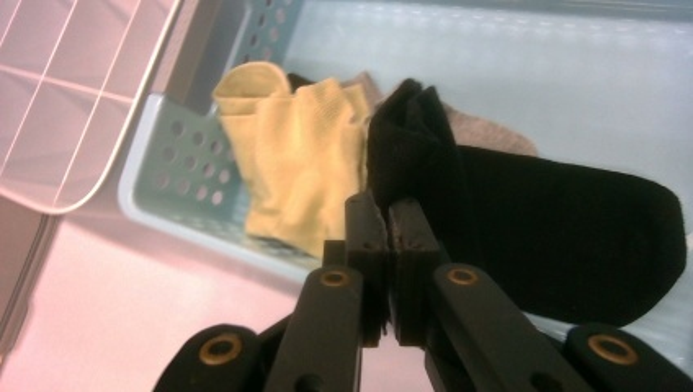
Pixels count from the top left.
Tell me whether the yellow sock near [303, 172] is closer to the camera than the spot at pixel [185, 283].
Yes
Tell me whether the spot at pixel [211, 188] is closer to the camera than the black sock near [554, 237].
No
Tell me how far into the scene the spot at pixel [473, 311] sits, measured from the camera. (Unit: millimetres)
About 62 mm
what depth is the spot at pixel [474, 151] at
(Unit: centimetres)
About 20.9 cm
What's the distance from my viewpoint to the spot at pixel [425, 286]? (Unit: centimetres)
About 7.6 cm
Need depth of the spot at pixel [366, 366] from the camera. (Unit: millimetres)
About 212 mm
